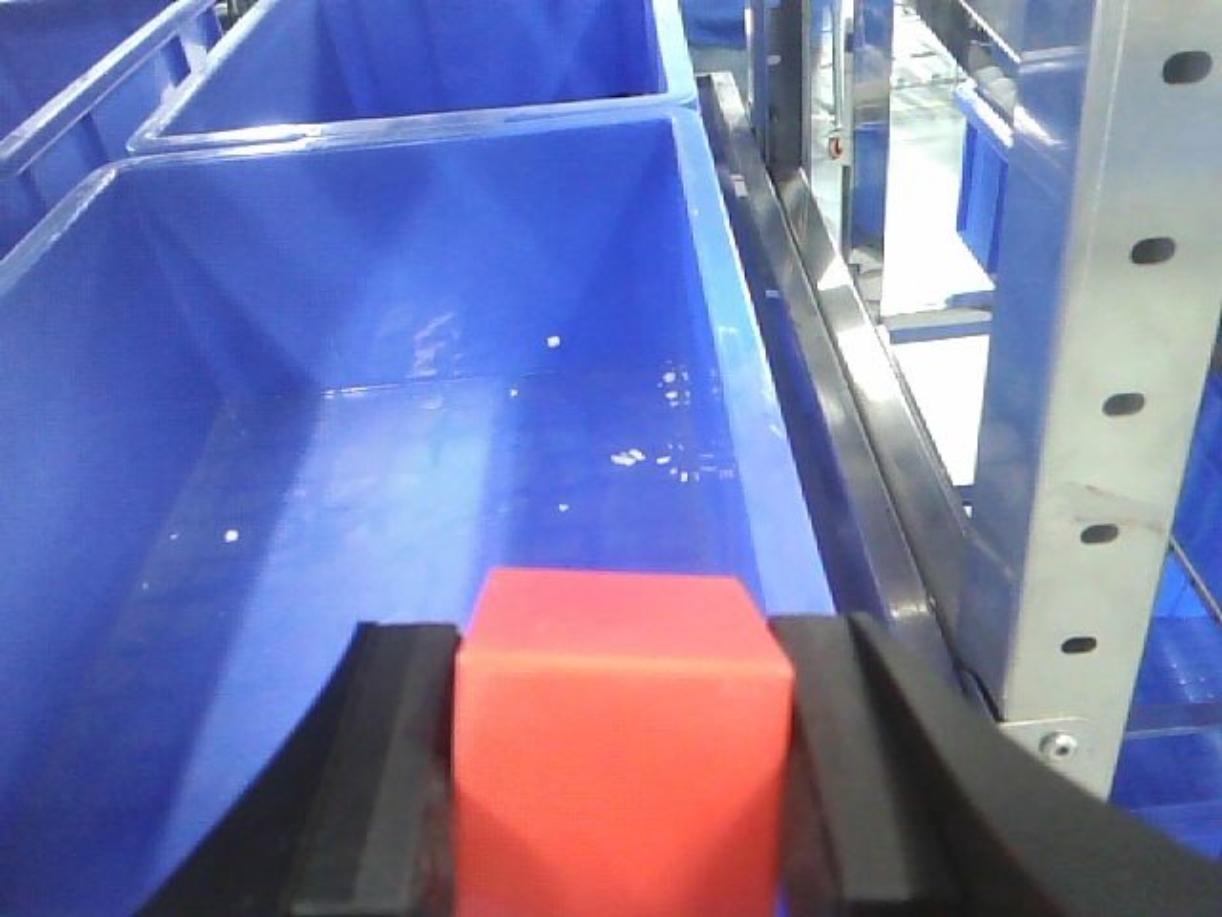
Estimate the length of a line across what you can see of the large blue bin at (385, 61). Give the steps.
Actual size ≈ 32.7 cm
Endpoints: (201, 77), (682, 36)
Size in pixels = √((682 − 201)² + (77 − 36)²) = 483 px
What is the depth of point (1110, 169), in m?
0.257
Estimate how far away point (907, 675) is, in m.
0.099
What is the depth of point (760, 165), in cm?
80.9
